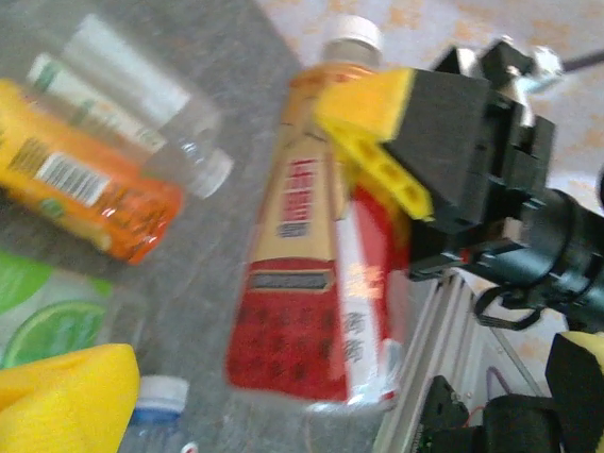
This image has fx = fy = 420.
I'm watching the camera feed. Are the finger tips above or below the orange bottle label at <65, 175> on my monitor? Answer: below
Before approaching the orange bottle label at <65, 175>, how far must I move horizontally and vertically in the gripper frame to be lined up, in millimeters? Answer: left: 162 mm, down: 22 mm
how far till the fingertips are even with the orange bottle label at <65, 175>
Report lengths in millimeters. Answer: 153 mm
